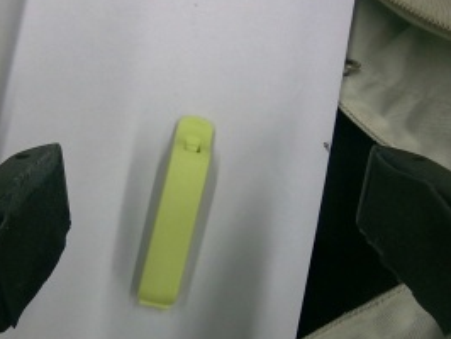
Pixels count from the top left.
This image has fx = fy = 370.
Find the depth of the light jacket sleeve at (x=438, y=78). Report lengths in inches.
7.3 in.

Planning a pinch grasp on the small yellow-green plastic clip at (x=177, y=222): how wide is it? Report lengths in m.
0.013 m.

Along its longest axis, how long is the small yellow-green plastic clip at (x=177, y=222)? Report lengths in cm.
6.8 cm.

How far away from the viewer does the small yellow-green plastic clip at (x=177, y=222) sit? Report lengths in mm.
126 mm.

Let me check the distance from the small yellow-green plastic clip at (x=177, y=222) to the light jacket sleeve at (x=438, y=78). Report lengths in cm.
15.8 cm.

